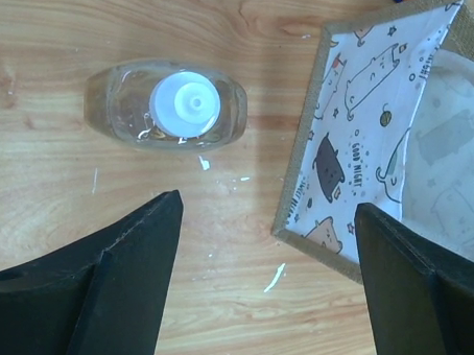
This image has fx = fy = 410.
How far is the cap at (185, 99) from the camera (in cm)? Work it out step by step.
Real span ≈ 3.0 cm
Edges: (185, 71), (185, 137)
Span in the image = 137 - 71 = 66 px
Distance from the camera = focal length * real span / span in the image = 410 * 3.0 / 66 = 18.6 cm
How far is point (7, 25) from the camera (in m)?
0.31
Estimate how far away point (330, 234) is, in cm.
32.8
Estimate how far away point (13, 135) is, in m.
0.31
